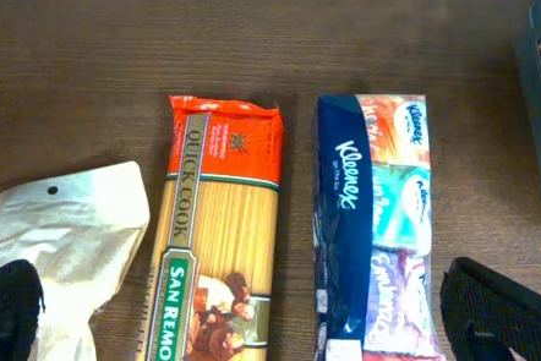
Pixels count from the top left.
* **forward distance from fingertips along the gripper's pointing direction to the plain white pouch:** 16.3 centimetres
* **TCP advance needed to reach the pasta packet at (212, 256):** 13.4 centimetres
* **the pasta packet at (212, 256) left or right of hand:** Left
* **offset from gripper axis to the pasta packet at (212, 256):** Left: 2.6 centimetres / down: 11.3 centimetres
